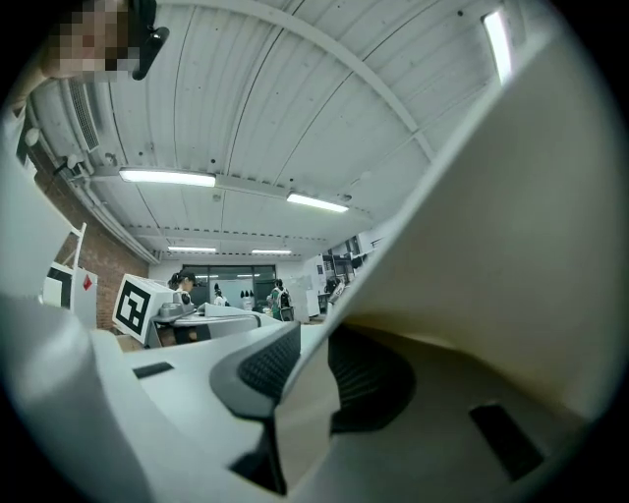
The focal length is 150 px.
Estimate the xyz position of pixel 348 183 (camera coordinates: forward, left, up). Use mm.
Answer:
(2510, -622, 1183)

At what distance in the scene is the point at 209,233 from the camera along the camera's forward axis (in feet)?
10.737

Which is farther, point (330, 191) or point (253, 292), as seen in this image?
point (253, 292)

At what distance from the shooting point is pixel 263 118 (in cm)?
122.9

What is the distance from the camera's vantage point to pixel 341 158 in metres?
1.952

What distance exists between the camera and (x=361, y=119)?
1.368 metres

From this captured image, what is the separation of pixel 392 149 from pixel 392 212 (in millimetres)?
2004

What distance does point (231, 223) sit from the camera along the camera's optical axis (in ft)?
10.227

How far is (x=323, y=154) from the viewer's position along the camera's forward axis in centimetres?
185.1

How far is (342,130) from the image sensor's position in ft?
4.944

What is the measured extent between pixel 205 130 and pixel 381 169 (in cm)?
259.0

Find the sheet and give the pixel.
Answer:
[510,246]

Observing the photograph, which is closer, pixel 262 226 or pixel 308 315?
pixel 262 226

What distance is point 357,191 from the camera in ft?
9.032

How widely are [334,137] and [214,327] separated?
2122 mm

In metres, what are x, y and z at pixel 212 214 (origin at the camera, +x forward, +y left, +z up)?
(2.650, 2.068, 0.696)

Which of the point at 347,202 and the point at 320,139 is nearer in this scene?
the point at 320,139

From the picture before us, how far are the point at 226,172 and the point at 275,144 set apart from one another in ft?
2.701
